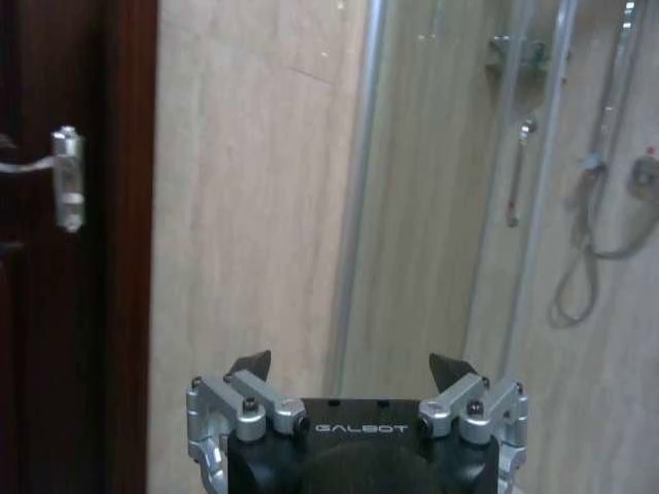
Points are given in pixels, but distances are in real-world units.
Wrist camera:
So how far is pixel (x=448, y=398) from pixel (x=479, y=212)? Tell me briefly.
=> The 3D distance between pixel (x=448, y=398) and pixel (x=479, y=212) comes to 64.8 centimetres.
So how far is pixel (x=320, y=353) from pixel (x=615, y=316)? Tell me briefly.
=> The 3D distance between pixel (x=320, y=353) and pixel (x=615, y=316) comes to 100.4 centimetres.
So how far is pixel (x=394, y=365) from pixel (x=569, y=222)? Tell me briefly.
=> The 3D distance between pixel (x=394, y=365) and pixel (x=569, y=222) comes to 83.6 centimetres.
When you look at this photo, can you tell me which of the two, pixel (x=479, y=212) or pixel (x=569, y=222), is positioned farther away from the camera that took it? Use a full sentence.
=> Comparing pixel (x=569, y=222) and pixel (x=479, y=212), the more distant object is pixel (x=569, y=222).
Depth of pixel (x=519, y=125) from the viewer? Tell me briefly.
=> Along the camera's viewing axis, pixel (x=519, y=125) is 67.2 centimetres out.
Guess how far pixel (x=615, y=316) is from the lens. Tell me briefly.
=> In camera coordinates, pixel (x=615, y=316) has a depth of 114.6 centimetres.
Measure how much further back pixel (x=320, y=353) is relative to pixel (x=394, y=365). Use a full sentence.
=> From the viewpoint, pixel (x=320, y=353) is farther than pixel (x=394, y=365) by approximately 16.5 centimetres.
